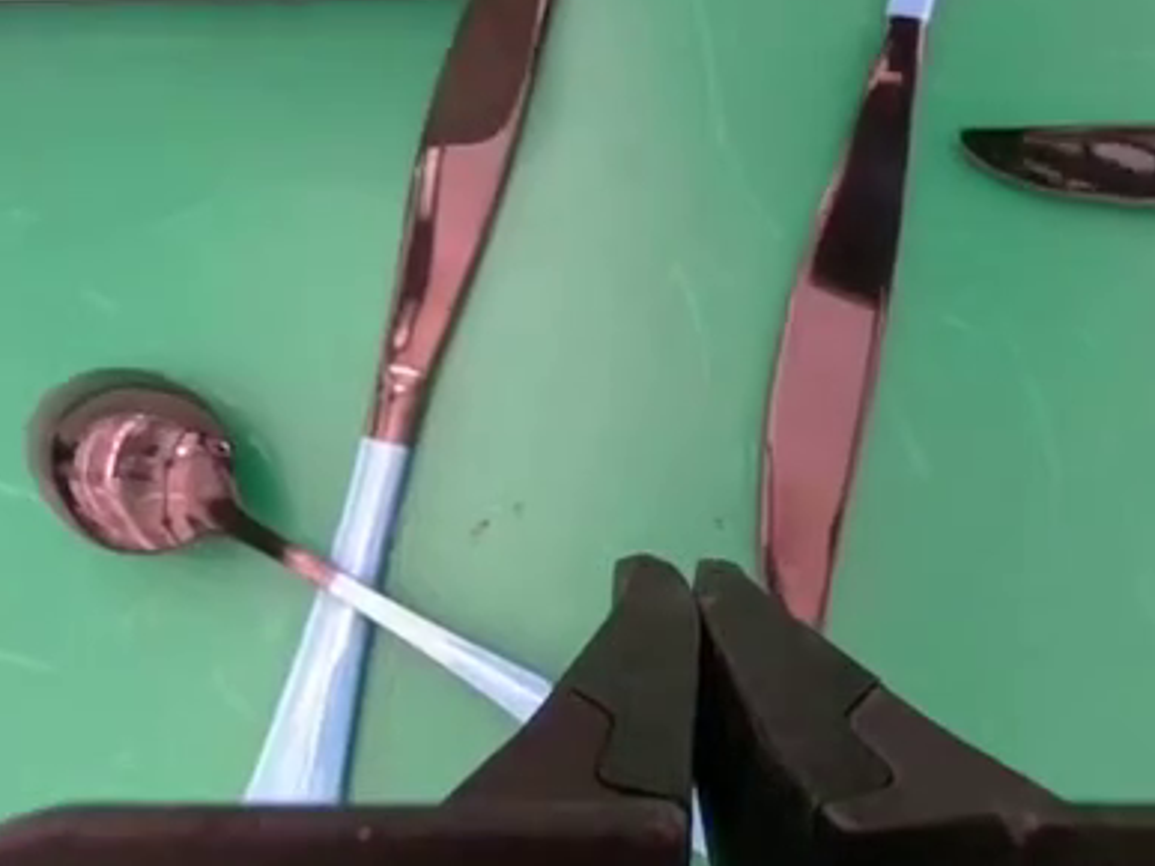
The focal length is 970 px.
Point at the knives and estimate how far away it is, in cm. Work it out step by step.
Pixel: (852, 261)
Edges: (811, 249), (889, 266)
Size in the image = √((889 − 811)² + (266 − 249)²) = 80 px
True size ≈ 1.6 cm
Depth = focal length × true size / size in the image = 970 × 1.6 / 80 = 19.4 cm
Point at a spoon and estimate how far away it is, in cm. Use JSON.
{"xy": [129, 473], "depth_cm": 18.7}
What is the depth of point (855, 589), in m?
0.183
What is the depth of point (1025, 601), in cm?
18.1
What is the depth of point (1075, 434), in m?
0.186
